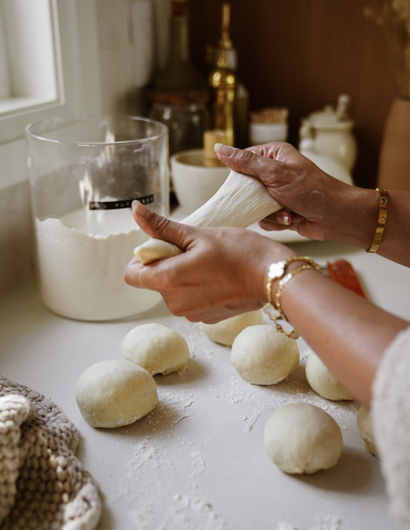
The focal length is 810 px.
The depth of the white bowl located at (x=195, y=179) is 40.6 in.
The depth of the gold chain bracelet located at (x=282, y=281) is 26.3 in.
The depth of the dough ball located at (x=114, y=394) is 28.9 in.
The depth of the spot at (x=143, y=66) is 46.8 in.
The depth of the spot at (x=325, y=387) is 30.4 in.
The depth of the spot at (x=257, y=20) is 52.6 in.
